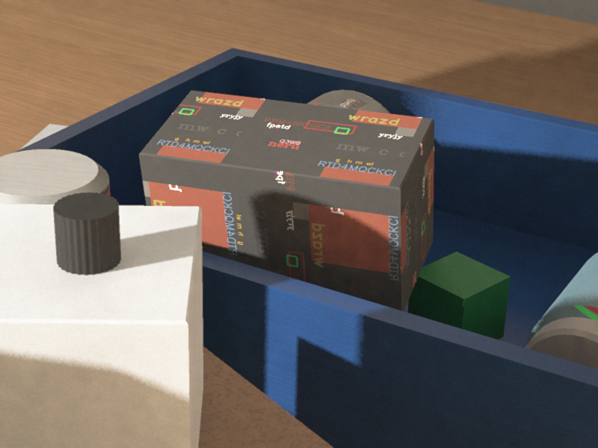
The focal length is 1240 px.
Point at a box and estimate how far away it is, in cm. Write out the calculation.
Location: (302, 189)
Edges: (142, 182), (433, 216)
Apparent span = √((433 - 142)² + (216 - 182)²) = 293 px
Real span ≈ 14.3 cm
Distance from the camera = focal length · real span / apparent span = 1240 · 14.3 / 293 = 60.5 cm
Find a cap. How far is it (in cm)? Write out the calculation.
Location: (87, 233)
Edges: (85, 193), (90, 274)
Apparent span = √((90 - 85)² + (274 - 193)²) = 81 px
Real span ≈ 2.5 cm
Distance from the camera = focal length · real span / apparent span = 1240 · 2.5 / 81 = 38.3 cm
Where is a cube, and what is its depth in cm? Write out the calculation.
Location: (462, 295)
Edges: (418, 278), (507, 304)
Apparent span = √((507 - 418)² + (304 - 278)²) = 93 px
Real span ≈ 4.7 cm
Distance from the camera = focal length · real span / apparent span = 1240 · 4.7 / 93 = 62.7 cm
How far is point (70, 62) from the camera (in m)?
1.002
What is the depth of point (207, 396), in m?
0.437
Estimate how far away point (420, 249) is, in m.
0.603
